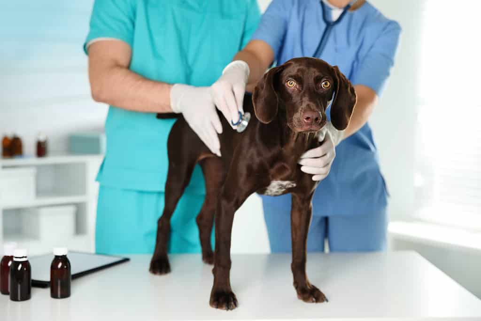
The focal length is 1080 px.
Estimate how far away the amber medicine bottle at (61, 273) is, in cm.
250.4
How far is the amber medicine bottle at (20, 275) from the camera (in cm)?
248.3
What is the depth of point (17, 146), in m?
5.445
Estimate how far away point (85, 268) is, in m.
2.756
